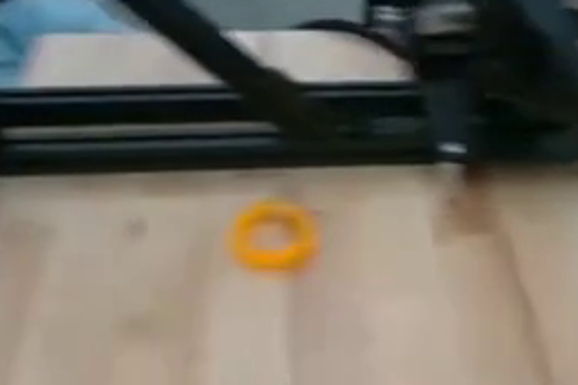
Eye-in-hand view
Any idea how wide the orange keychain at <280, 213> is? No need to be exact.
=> ~5 centimeters.
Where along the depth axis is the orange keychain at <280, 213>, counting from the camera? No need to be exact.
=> ~45 centimeters.
